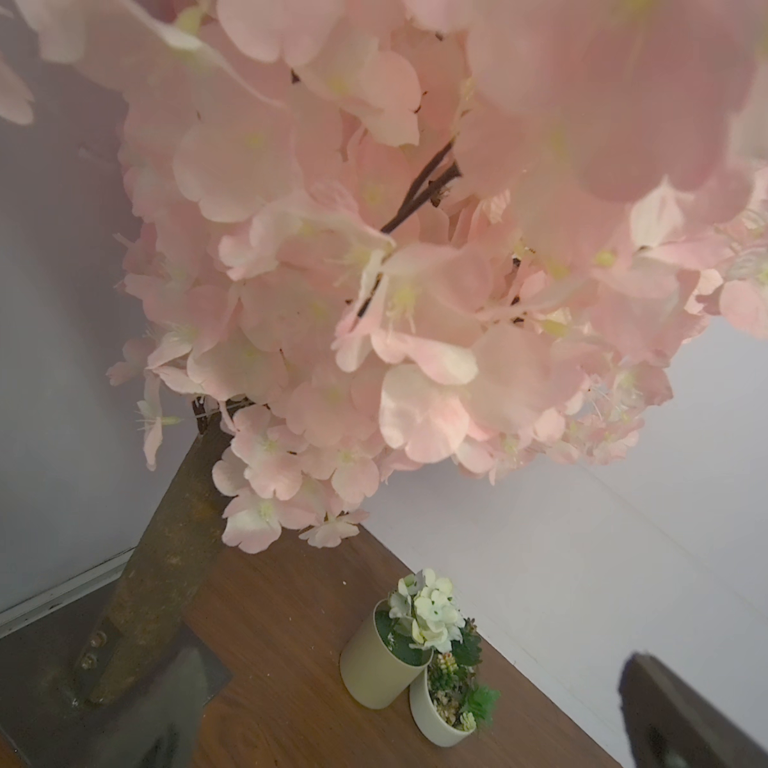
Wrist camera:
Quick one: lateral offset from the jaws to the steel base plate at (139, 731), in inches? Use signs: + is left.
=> +1.7
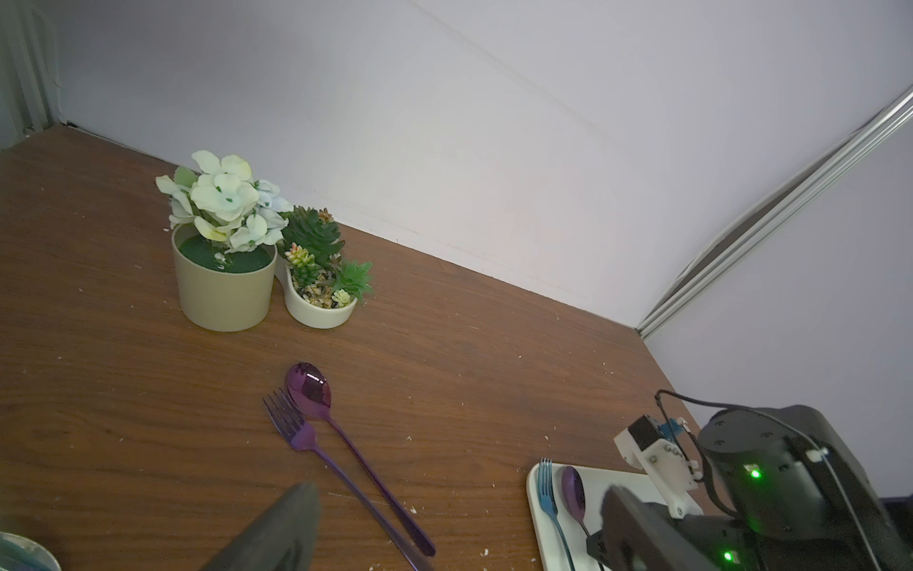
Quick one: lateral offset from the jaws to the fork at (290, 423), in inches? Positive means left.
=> +6.3
